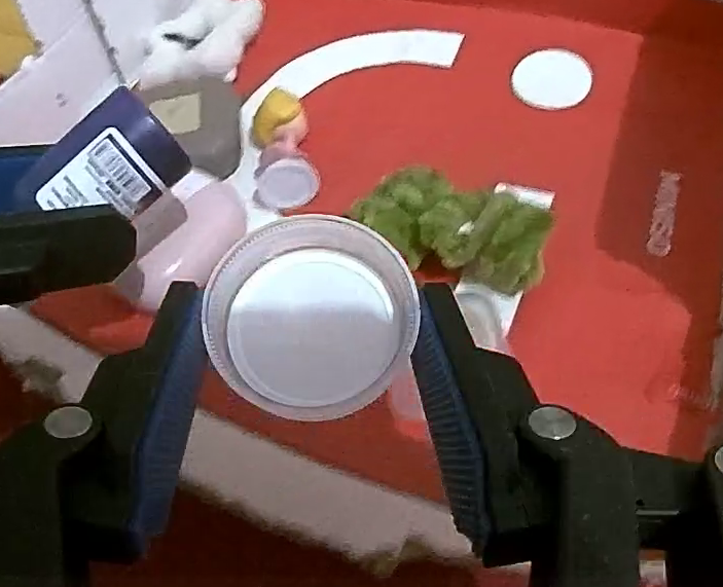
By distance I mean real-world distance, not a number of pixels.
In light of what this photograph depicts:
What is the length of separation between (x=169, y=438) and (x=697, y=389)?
14.5 cm

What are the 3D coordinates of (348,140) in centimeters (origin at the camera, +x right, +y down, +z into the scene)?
(-0.5, -5.8, 23.7)

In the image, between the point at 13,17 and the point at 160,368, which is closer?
the point at 160,368

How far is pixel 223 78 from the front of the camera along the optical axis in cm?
23.8

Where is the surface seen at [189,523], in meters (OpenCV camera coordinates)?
(-0.048, 0.071, 0.177)

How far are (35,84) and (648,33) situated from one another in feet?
0.848

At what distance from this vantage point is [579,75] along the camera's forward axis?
9.20 inches

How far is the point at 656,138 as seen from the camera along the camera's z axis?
214 mm

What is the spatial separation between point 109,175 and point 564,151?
0.521 feet

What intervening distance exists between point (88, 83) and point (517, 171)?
7.31 inches

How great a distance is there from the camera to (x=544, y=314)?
189 mm

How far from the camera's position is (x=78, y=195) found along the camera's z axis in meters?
0.131

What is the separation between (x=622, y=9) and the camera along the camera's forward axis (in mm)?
231

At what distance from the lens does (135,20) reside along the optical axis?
0.849ft

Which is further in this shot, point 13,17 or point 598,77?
point 13,17

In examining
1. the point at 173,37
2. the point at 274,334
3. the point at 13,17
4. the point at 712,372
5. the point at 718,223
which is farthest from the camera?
the point at 13,17

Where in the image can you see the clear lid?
(311, 332)

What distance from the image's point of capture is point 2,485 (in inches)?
2.62
